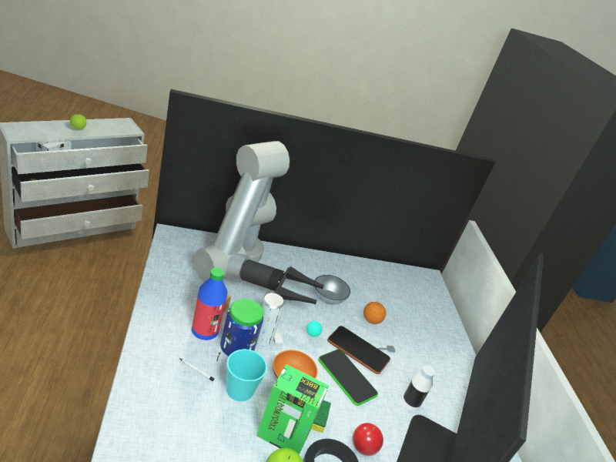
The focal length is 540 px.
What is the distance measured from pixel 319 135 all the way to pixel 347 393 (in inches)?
27.19

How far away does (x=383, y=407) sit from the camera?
1255 mm

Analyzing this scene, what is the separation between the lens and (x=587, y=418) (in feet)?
3.635

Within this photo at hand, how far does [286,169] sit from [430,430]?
2.407 ft

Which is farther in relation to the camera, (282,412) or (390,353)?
(390,353)

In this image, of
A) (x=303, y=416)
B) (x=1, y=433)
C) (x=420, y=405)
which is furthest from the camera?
(x=1, y=433)

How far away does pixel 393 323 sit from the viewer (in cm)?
151.0

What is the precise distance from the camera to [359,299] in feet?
5.112

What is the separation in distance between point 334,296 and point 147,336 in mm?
537

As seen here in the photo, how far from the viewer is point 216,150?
149.9 cm

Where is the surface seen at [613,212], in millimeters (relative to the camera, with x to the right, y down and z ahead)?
(1082, -67, 1906)

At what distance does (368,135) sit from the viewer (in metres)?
1.507

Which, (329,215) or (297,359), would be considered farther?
(329,215)

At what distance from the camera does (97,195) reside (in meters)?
2.614

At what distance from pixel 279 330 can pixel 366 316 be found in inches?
10.18

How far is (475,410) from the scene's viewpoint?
103.5cm

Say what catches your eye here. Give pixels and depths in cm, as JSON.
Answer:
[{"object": "bottle", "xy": [209, 306], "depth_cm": 122.4}, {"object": "phone", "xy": [348, 376], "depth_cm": 129.4}, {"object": "pen", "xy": [197, 369], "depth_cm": 119.8}, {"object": "can", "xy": [270, 317], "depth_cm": 125.7}]

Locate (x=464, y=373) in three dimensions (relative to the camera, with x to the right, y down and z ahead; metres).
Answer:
(0.414, 0.376, 1.422)
